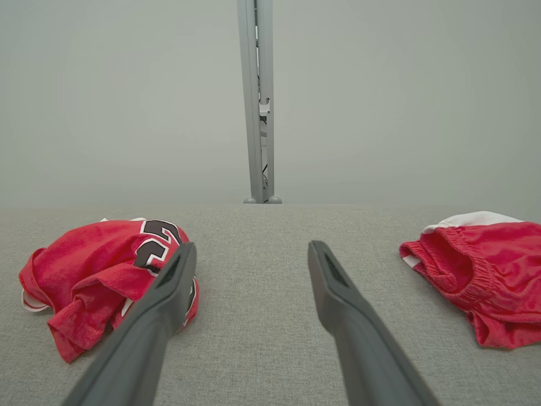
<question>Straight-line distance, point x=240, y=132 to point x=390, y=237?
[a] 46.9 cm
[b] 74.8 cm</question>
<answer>[a]</answer>
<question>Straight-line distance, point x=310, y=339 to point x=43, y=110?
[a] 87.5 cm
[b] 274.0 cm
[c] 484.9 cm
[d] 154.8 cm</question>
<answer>[a]</answer>
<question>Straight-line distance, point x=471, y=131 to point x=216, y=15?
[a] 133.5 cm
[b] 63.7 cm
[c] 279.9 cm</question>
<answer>[b]</answer>
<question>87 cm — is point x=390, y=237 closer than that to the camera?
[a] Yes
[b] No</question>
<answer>[a]</answer>
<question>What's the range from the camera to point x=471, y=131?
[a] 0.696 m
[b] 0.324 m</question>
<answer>[a]</answer>
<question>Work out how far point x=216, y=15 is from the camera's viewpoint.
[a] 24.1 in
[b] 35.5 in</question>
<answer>[a]</answer>
